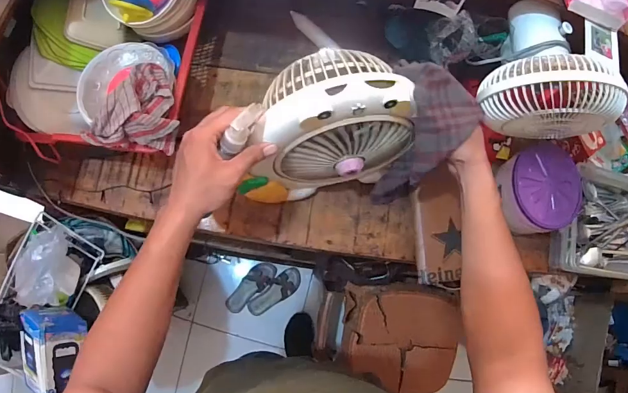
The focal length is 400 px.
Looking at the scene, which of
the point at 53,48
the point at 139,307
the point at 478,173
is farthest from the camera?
the point at 53,48

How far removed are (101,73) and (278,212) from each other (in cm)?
37.0

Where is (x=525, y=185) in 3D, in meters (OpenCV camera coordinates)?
(0.328, -0.012, 0.551)

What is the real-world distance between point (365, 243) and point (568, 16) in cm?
47.1

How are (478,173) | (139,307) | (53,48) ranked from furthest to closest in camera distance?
(53,48)
(478,173)
(139,307)

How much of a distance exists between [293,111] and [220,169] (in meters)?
0.099

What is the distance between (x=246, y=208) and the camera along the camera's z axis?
64.0 cm

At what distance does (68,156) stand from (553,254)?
3.013 feet

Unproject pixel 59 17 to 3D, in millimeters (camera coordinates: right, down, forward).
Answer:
(-429, -290, 509)

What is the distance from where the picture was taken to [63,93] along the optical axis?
52.8cm

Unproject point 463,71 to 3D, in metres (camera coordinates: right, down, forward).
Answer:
(0.250, -0.206, 0.605)

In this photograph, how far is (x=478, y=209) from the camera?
17.07 inches

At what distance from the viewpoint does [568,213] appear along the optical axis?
21.85 inches

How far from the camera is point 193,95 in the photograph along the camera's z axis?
2.222ft

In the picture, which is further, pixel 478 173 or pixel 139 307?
pixel 478 173

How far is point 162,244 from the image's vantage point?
38.8 cm

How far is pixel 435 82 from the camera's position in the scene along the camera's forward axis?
16.68 inches

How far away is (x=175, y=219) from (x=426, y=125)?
0.295m

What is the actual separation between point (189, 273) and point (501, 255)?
53.38 inches

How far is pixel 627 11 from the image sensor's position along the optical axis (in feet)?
1.177

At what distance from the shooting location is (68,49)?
518 millimetres

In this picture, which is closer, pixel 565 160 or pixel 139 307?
pixel 139 307

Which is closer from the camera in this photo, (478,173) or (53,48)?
(478,173)
